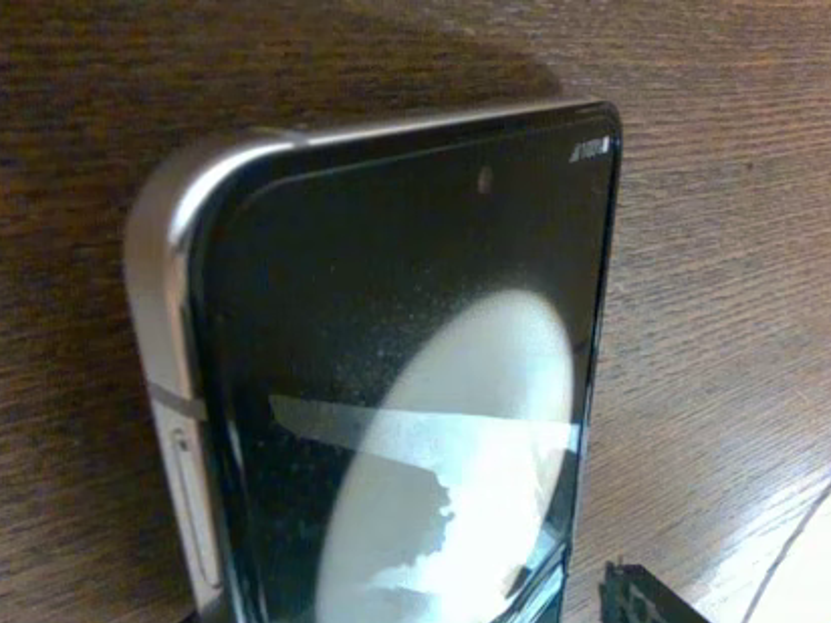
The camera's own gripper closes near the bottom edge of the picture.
Input: According to the camera on the gripper, do we move up or down to point at the phone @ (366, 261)?
a. up
b. down
Output: a
Input: Report the depth value at the phone.
a. 3.0 cm
b. 1.4 cm
c. 6.3 cm
d. 0.6 cm
Output: c
Input: Tell me the sideways offset of the phone relative to the end effector.
Output: Left by 0.8 cm
